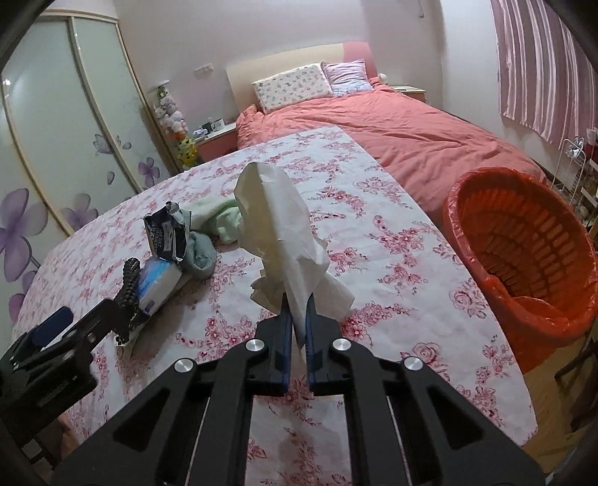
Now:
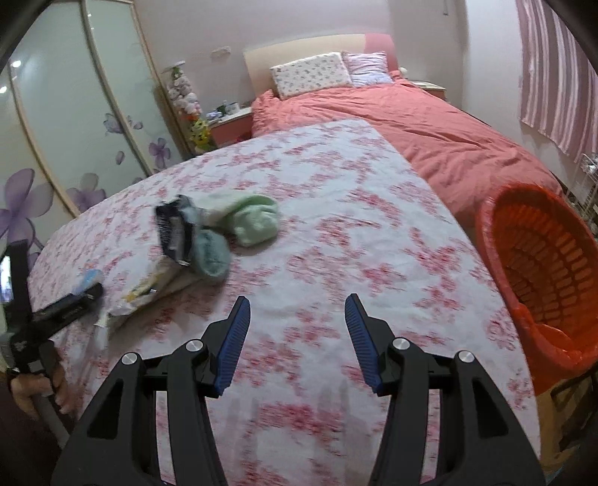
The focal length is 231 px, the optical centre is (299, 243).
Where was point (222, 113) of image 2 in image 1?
[208, 130]
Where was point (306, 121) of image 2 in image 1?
[288, 133]
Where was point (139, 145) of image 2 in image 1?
[129, 165]
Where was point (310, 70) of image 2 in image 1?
[291, 82]
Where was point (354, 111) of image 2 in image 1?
[336, 120]
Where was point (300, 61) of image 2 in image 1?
[281, 75]
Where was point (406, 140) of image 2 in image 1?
[386, 144]
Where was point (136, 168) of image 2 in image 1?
[127, 187]
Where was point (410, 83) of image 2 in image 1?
[389, 89]
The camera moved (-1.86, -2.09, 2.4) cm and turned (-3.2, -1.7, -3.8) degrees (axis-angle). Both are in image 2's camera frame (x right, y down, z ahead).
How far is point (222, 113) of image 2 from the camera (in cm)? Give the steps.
Same point in image 1: (208, 130)
Lens distortion: too large to triangulate
Estimated depth: about 181.1 cm
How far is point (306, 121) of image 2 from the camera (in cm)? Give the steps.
Same point in image 1: (288, 133)
Lens distortion: too large to triangulate
Estimated depth: about 114.7 cm
